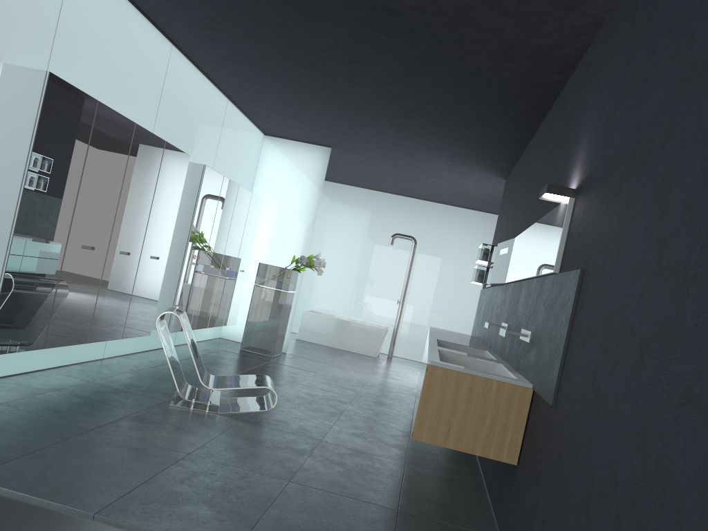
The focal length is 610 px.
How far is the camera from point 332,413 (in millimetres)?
6979

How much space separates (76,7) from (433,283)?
10.3m

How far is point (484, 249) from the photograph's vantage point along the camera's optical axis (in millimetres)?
8984

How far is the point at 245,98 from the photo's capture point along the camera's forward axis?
8947mm

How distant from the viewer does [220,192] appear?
28.1ft

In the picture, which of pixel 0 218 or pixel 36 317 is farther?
pixel 36 317

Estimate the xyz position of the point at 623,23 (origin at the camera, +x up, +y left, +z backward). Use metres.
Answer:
(1.62, -1.71, -3.89)

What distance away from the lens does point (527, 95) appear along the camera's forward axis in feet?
20.9

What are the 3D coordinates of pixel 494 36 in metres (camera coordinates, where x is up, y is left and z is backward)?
(2.05, -1.18, -5.17)

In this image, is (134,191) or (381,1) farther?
(134,191)

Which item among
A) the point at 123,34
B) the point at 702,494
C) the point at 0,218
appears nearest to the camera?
the point at 702,494

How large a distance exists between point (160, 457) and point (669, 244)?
356cm

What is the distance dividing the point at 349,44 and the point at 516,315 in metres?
3.09

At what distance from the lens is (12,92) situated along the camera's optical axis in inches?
184

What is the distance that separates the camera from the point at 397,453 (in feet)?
19.2

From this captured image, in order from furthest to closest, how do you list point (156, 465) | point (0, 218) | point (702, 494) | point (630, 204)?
point (0, 218) > point (156, 465) > point (630, 204) > point (702, 494)

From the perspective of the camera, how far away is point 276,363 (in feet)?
31.7

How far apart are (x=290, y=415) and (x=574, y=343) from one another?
3.74 meters

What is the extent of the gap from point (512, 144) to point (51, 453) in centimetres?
664

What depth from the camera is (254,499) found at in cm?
395

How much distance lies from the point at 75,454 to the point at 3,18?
10.7 ft

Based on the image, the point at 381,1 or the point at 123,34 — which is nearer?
the point at 381,1

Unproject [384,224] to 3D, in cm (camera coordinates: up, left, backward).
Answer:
(130, -72, -1466)
